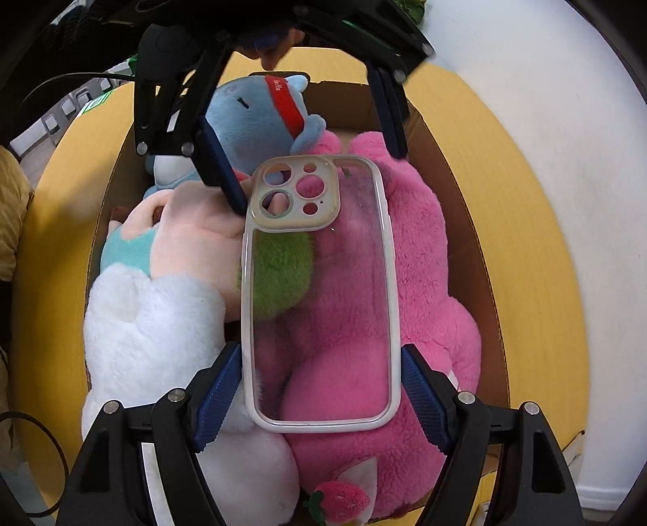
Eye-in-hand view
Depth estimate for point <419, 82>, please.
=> Approx. 44.7 centimetres
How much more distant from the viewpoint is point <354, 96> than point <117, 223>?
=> Approx. 7.5 centimetres
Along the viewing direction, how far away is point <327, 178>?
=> Approx. 13.7 centimetres
